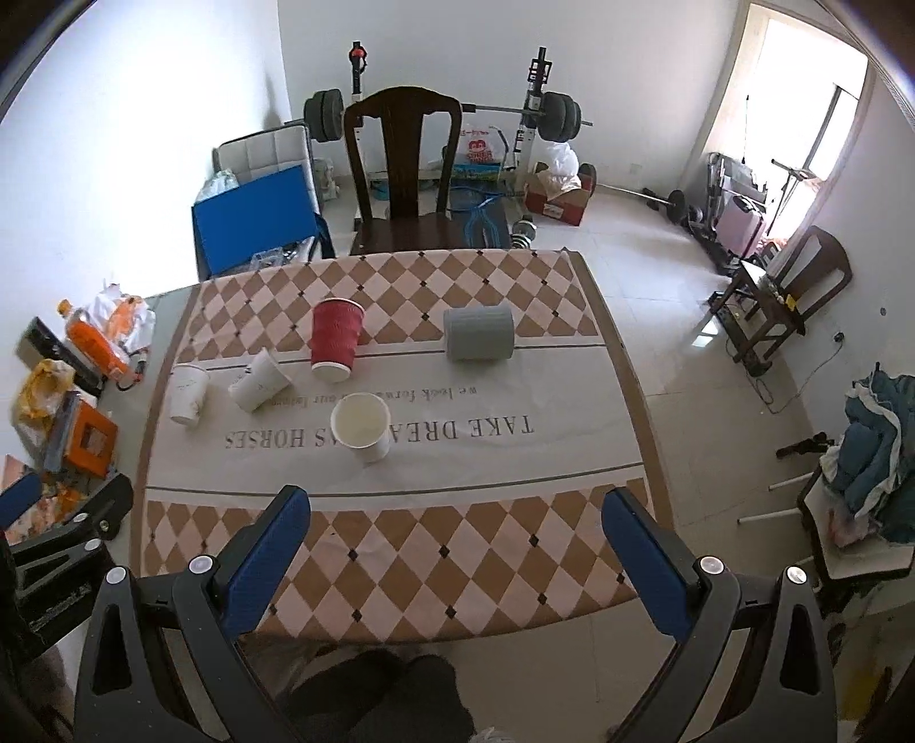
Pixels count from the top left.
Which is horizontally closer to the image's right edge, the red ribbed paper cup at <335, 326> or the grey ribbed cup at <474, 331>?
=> The grey ribbed cup
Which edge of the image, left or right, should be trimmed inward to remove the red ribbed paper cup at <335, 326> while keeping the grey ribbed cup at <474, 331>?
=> Left
